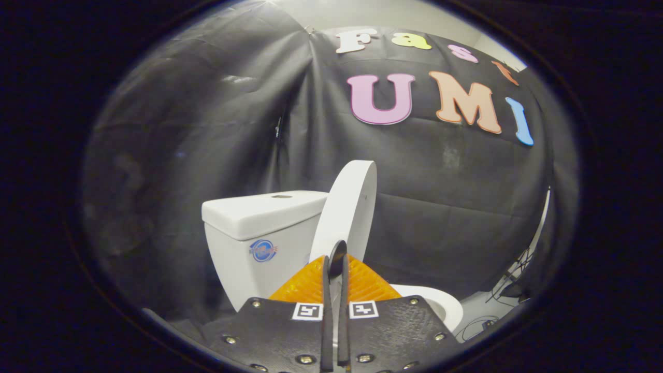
The round sticker at <263, 251> or pixel <368, 148>, farther from camera?
Pixel <368, 148>.

Give me the difference in range between pixel <269, 187> and pixel <317, 221>, the first being farther. No need to be exact.
27 cm.

Is the distance from the camera to pixel <337, 135> greater than the distance to pixel <447, 160>? Return a boolean.
True

Is it pixel <224, 272> or pixel <425, 165> that's closer to the camera?
Pixel <224, 272>.

Roughly how far is the round sticker at <263, 251> from pixel <337, 135> in the actual scene? No need to be exact.
65 cm.

